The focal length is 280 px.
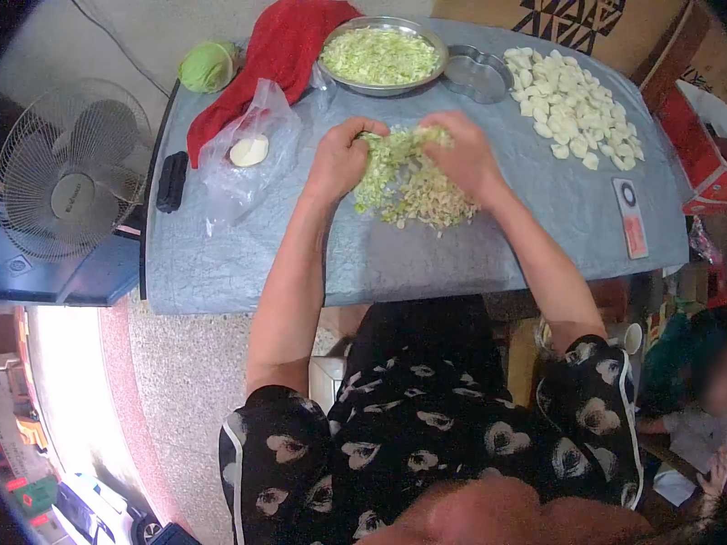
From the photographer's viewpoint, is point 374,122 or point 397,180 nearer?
point 374,122

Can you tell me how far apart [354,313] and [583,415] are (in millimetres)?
952

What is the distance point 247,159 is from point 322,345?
82.6 cm

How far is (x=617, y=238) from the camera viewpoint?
1.156 ft

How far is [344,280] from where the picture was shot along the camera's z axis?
37.3 centimetres

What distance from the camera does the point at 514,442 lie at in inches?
8.58

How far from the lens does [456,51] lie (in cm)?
37.7

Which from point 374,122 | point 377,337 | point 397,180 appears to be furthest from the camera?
point 377,337

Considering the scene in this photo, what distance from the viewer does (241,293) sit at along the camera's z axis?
0.376m

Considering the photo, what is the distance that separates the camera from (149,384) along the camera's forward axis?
3.546ft

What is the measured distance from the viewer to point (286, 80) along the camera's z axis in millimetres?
358

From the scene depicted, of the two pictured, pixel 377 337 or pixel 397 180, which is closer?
pixel 397 180

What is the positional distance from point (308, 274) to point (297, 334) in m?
0.075

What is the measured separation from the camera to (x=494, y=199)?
0.295 metres

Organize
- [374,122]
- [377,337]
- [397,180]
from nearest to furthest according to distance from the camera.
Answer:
[374,122]
[397,180]
[377,337]

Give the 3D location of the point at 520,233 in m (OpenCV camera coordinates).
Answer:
(0.185, -0.046, 0.292)

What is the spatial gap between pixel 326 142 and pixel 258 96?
0.101 meters

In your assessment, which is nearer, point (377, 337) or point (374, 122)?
point (374, 122)

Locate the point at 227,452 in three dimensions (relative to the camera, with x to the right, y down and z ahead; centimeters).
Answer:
(-15.1, 19.6, 23.2)

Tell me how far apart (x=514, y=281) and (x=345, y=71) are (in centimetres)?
39.6

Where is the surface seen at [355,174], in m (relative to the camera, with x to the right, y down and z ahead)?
(-0.010, -0.116, 0.317)

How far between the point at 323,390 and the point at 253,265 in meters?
0.406

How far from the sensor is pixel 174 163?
389 mm
